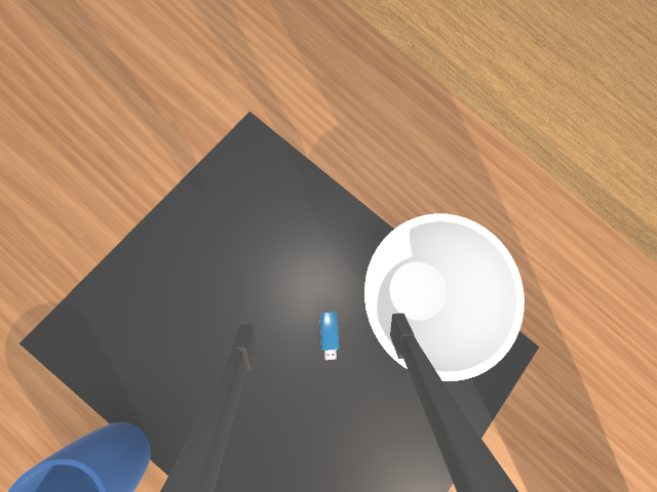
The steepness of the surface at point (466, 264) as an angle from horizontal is 58°.
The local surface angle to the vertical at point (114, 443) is 5°.
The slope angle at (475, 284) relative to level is 58°.
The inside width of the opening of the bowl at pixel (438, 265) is 8.6 cm.
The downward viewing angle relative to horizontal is 82°.
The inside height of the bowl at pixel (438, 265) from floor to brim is 3.8 cm.
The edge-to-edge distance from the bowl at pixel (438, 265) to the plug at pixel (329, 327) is 2.8 cm.
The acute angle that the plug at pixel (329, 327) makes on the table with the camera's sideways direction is 87°.
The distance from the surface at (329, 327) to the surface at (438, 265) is 9.1 cm.
